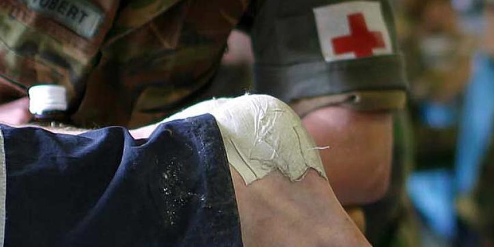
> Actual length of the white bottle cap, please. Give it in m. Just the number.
0.04
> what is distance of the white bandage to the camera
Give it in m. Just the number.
1.28
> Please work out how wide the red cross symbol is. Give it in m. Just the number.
0.06
